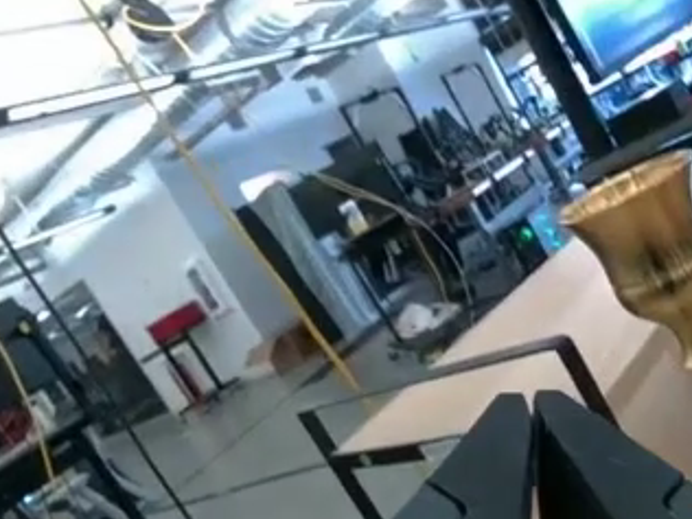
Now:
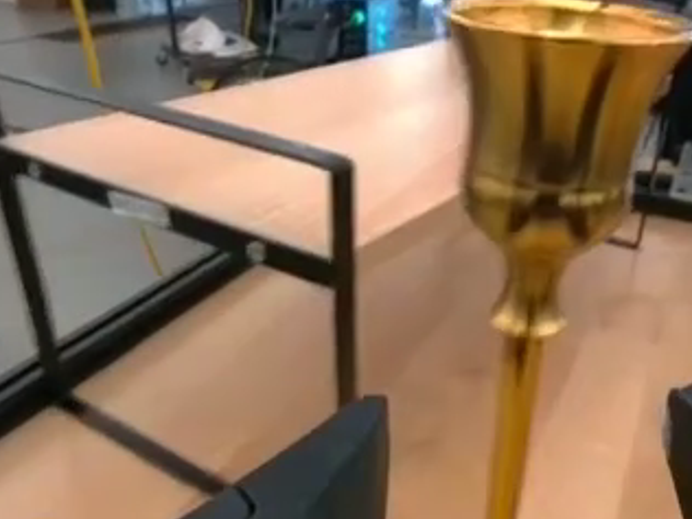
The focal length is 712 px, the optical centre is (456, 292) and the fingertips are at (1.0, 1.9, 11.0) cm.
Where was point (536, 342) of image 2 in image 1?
out of view
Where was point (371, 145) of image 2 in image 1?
[581, 318]
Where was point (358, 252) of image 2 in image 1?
[607, 398]
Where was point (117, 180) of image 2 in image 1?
[423, 436]
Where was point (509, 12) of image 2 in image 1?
[592, 201]
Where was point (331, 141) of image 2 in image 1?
[551, 329]
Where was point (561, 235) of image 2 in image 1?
out of view
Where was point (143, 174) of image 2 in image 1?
[437, 421]
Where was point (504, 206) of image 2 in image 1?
[647, 298]
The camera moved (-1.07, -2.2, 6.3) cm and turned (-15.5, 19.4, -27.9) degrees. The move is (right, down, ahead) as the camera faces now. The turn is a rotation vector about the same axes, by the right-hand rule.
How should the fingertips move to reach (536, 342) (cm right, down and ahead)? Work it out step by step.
Same point in image 1: out of view, so can't triangulate
Estimated depth ≈ 10.1 cm
Right of the camera = (x − centre x) × depth ÷ focal length = (536 − 456) × 10.1 ÷ 712 = 1.1 cm
Down from the camera = (y − centre y) × depth ÷ focal length = (342 − 292) × 10.1 ÷ 712 = 0.7 cm
From the fingertips = (right, down, depth) − fingertips = (1.1, 0.7, 10.1) − (1.0, 1.9, 11.0) = (0.1, -1.2, -0.9) cm
If I closed now, would that point be between the fingertips? maybe
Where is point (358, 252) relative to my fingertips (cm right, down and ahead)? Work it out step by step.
Same point in image 1: (607, 398)
Lens distortion: small
Corrected for the turn = (607, 398) rotated by (15.5, -19.4, 27.9) degrees = (351, 209)
Shift in y = 209 − 252 = -43 px
Pixels from centre = 209 − 292 = -83 px
Depth = (focal length × move down − pixels from centre × move ahead) ÷ shift = (712 × (-2.2) − (-83) × 6.3) ÷ (-43) = (-1566.4 − (-522.9)) ÷ (-43) = -1043.5 ÷ (-43) = 24.3 cm
Right of the camera = (x − centre x) × depth ÷ focal length = (358 − 456) × 24.3 ÷ 712 = -3.3 cm
Down from the camera = (y − centre y) × depth ÷ focal length = (252 − 292) × 24.3 ÷ 712 = -1.4 cm
From the fingertips = (right, down, depth) − fingertips = (-3.3, -1.4, 24.3) − (1.0, 1.9, 11.0) = (-4.3, -3.3, 13.3) cm
If I closed now, would that point be between the fingertips? no
